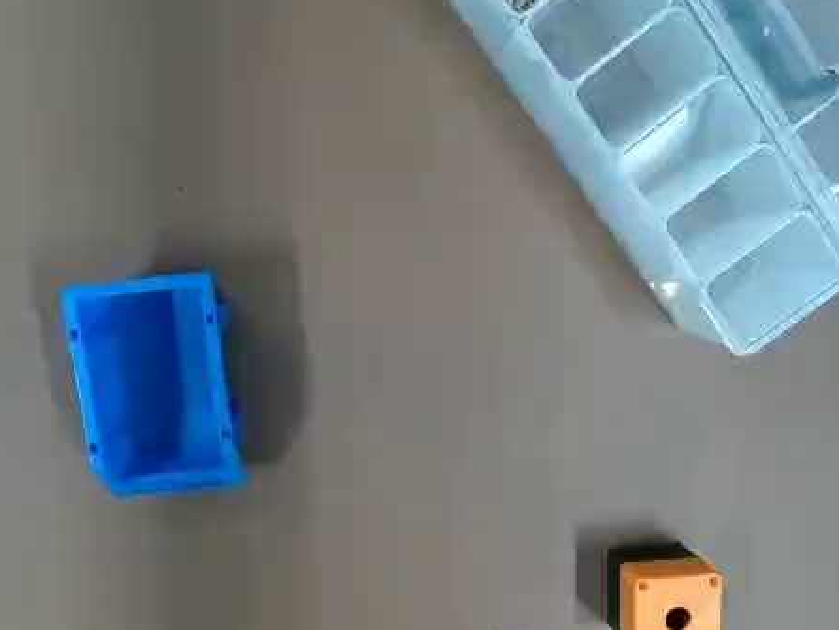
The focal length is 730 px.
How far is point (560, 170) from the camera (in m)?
0.593
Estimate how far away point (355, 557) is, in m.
0.656
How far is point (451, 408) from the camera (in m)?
0.631
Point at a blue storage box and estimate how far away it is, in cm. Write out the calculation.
Pixel: (144, 336)
Opposite edges: (80, 395), (224, 376)
Span in the image = sqrt((224 - 80)**2 + (395 - 376)**2) = 145 px
True span ~ 11.1 cm
Depth = focal length * true span / span in the image = 730 * 11.1 / 145 = 55.9 cm
